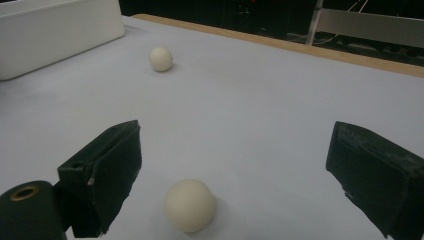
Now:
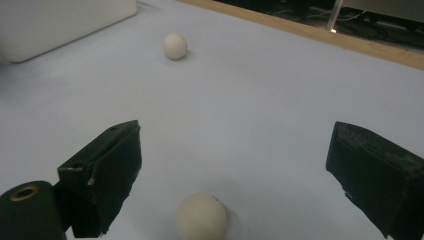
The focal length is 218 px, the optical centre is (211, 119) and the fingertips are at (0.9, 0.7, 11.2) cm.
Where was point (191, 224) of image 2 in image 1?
[179, 208]
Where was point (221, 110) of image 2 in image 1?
[208, 113]
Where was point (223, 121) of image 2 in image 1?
[211, 122]
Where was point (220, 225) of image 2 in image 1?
[208, 209]
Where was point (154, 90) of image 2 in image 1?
[142, 98]
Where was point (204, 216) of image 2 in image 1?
[192, 200]
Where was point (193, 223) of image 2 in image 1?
[181, 207]
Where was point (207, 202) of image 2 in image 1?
[195, 186]
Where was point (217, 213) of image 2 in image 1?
[205, 197]
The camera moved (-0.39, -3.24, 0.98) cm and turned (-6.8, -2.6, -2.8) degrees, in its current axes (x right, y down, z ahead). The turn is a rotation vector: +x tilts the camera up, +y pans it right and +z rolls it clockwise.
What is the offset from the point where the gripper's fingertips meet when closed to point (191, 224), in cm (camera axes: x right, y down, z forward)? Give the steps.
In image 1: (179, 208)
Lens distortion: small
Corrected for the turn = (179, 208) rotated by (6.8, 2.6, 2.8) degrees = (187, 177)
Shift in y = 177 − 224 = -47 px
Pixels from centre = 177 − 119 = 58 px
Depth = (focal length × move down − pixels from centre × move ahead) / shift = (218 × (-3.24) − 58 × 0.98) / (-47) = (-706.32 − 56.84) / (-47) = -763.16 / (-47) = 16.2 cm
Right of the camera = (x − centre x) × depth / focal length = (191 − 211) × 16.2 / 218 = -1.5 cm
Down from the camera = (y − centre y) × depth / focal length = (224 − 119) × 16.2 / 218 = 7.8 cm
Offset = (right, down, depth) − fingertips = (-1.5, 7.8, 16.2) − (0.9, 0.7, 11.2) = (-2.4, 7.1, 5.0) cm
Is that point where the fingertips would close? no
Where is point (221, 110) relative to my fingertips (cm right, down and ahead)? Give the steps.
In image 1: (208, 113)
Lens distortion: small
Corrected for the turn = (208, 113) rotated by (6.8, 2.6, 2.8) degrees = (219, 87)
Shift in y = 87 − 110 = -23 px
Pixels from centre = 87 − 119 = -32 px
Depth = (focal length × move down − pixels from centre × move ahead) / shift = (218 × (-3.24) − (-32) × 0.98) / (-23) = (-706.32 − (-31.36)) / (-23) = -674.96 / (-23) = 29.3 cm
Right of the camera = (x − centre x) × depth / focal length = (221 − 211) × 29.3 / 218 = 1.3 cm
Down from the camera = (y − centre y) × depth / focal length = (110 − 119) × 29.3 / 218 = -1.2 cm
Offset = (right, down, depth) − fingertips = (1.3, -1.2, 29.3) − (0.9, 0.7, 11.2) = (0.4, -1.9, 18.1) cm
Is that point where the fingertips would close? no
